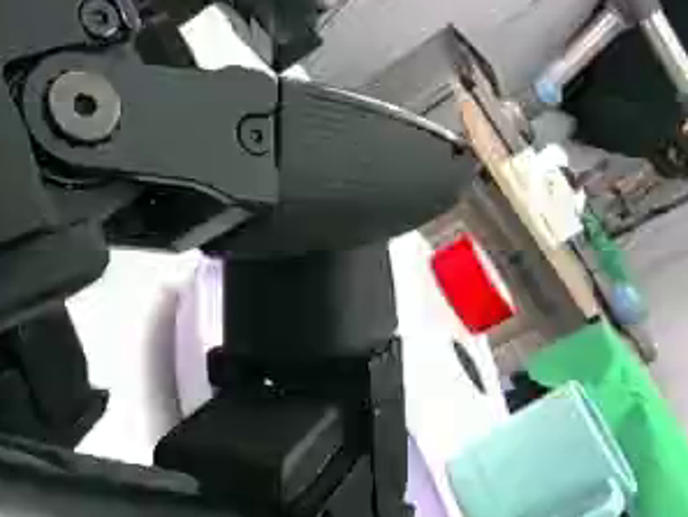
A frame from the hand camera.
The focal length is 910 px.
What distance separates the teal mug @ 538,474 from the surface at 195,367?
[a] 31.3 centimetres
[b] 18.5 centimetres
a
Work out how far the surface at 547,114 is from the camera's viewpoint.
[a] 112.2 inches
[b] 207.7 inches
a
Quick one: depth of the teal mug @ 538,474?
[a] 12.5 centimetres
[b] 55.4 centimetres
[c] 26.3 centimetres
b
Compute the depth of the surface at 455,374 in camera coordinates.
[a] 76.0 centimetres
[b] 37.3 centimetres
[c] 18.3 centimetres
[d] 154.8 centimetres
a
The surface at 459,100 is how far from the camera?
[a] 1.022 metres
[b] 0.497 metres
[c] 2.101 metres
c
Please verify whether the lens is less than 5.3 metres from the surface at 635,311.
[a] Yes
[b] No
a
